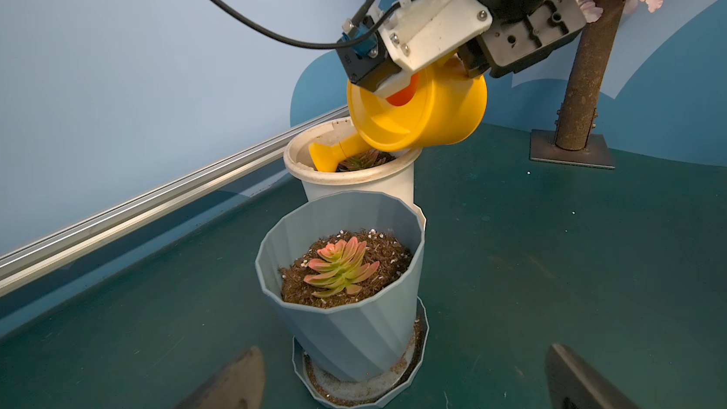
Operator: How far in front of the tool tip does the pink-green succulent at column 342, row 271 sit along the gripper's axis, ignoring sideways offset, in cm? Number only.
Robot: 12.9
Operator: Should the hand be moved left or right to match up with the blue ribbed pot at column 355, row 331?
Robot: left
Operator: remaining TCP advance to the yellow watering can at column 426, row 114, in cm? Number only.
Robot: 16.4
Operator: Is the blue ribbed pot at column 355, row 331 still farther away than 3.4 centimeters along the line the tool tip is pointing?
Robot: Yes
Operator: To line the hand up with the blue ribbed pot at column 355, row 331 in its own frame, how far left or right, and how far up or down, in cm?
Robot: 3.4 left; 8.4 down
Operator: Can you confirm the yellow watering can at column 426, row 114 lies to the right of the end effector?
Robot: Yes
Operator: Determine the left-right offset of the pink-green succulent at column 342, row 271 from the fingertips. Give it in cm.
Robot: 5.4 left
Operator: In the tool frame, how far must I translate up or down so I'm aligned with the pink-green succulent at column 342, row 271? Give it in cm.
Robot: 8.6 down
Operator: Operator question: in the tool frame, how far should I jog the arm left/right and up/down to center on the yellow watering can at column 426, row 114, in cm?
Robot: 1.7 right; 3.0 up
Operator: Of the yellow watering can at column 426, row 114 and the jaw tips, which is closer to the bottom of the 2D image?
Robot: The jaw tips
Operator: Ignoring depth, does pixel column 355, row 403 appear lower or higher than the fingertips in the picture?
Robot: Lower
